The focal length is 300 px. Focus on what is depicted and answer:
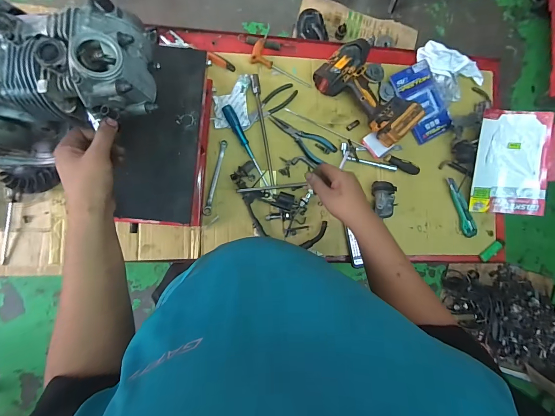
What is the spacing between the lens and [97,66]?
384mm

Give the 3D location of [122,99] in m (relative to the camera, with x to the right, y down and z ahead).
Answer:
(-0.214, -0.150, 0.416)

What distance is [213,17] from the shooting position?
1605mm

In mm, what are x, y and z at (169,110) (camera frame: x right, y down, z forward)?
(-213, -192, 596)

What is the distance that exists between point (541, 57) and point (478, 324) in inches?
60.50

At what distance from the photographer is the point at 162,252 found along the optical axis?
73.4 centimetres

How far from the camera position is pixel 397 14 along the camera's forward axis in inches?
64.19

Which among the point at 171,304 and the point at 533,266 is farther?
the point at 533,266

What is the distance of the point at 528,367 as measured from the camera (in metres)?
1.61

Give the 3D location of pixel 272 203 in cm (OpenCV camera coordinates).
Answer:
(-1.2, -1.2, 75.5)

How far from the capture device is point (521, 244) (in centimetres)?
168.7

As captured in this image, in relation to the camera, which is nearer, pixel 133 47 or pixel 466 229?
pixel 133 47

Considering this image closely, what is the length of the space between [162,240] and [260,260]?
0.44m

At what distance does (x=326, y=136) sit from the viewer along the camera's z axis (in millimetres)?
809

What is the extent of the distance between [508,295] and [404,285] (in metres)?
1.50

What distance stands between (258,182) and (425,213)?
46.9 cm

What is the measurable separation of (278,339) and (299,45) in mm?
776

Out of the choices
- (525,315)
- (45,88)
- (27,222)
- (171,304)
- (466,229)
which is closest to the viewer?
(171,304)

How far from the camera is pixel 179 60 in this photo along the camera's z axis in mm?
599

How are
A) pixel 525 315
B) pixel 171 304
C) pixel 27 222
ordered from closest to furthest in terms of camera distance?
pixel 171 304 < pixel 27 222 < pixel 525 315

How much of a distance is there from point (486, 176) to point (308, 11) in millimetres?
1142

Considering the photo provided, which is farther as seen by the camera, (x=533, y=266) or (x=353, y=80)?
(x=533, y=266)

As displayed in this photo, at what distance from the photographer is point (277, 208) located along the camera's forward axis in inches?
30.57
